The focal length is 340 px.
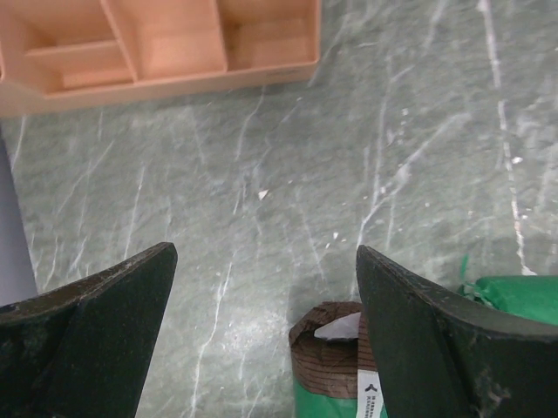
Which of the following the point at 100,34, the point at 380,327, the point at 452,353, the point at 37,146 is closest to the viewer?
the point at 452,353

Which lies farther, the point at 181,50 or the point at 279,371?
the point at 279,371

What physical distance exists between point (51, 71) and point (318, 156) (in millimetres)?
260

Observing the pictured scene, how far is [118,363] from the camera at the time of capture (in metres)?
0.100

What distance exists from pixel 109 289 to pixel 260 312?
0.895 feet

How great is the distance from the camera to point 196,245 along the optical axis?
348 millimetres

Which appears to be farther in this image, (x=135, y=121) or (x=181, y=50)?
(x=135, y=121)

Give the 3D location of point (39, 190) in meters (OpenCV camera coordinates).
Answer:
(-0.240, -0.021, 0.341)

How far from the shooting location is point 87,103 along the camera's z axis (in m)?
0.324

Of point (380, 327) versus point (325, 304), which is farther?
point (325, 304)

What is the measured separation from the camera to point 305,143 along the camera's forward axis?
1.135ft

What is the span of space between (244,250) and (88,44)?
0.743 feet

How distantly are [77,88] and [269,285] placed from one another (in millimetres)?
272

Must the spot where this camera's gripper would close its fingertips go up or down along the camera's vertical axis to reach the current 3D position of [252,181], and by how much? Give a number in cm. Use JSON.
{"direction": "up", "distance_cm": 4.9}

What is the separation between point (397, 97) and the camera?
13.64 inches

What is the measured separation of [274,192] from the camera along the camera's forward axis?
13.68 inches

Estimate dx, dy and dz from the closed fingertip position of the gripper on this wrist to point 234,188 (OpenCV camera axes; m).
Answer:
(-0.046, -0.042, 0.197)

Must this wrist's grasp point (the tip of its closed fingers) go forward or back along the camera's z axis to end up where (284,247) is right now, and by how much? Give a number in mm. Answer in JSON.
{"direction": "forward", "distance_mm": 201}

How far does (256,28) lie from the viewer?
0.336 metres

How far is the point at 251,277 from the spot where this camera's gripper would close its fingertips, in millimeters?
210

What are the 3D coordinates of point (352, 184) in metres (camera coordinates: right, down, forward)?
(0.076, -0.028, 0.349)

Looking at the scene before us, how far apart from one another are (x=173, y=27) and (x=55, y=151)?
0.170 metres

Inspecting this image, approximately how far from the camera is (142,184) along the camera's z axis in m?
0.343

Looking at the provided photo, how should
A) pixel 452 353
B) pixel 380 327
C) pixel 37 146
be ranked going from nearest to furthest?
pixel 452 353 → pixel 380 327 → pixel 37 146

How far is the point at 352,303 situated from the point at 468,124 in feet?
0.719

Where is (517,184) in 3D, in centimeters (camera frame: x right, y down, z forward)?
(25.1, -2.8, 35.4)

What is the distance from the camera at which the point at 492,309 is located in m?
0.080
